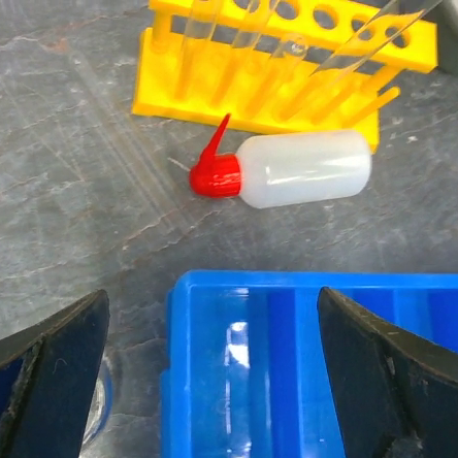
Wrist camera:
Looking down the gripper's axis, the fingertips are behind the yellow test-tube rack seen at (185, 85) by 23 centimetres.
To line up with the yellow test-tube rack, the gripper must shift left.
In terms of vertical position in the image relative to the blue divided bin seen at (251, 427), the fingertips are further up.
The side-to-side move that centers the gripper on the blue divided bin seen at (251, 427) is 3 centimetres to the right.
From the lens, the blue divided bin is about 33 centimetres away.
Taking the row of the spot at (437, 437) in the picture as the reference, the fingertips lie above it.
